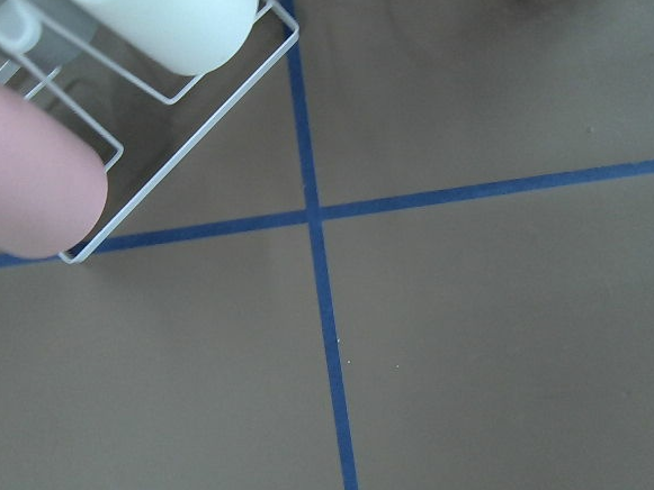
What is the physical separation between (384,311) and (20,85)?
30.7 cm

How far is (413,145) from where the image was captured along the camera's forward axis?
1.236ft

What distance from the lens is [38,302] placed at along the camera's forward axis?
368 mm

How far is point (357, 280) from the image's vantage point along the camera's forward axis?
0.375 meters

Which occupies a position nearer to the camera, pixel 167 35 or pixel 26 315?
pixel 167 35

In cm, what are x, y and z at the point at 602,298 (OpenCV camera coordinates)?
(19.8, 3.8, 38.0)

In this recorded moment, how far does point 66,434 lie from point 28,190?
19.8 centimetres

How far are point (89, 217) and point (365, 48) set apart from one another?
0.722 ft

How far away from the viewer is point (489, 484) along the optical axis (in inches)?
14.84

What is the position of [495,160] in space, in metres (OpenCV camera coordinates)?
(0.121, -0.061, 0.378)

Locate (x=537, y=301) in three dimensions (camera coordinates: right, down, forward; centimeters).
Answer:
(15.1, 4.1, 37.9)

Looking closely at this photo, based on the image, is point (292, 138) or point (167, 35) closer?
point (167, 35)

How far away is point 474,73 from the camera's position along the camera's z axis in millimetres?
378

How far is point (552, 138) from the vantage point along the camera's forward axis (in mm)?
379

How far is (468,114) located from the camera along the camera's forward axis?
378 millimetres

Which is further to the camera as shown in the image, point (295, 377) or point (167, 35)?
point (295, 377)

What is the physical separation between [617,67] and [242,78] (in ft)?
0.887

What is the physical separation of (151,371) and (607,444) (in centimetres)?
33.1

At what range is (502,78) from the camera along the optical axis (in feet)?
1.241

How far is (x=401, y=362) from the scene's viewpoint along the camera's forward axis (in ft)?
1.233

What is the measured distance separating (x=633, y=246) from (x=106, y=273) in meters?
0.378
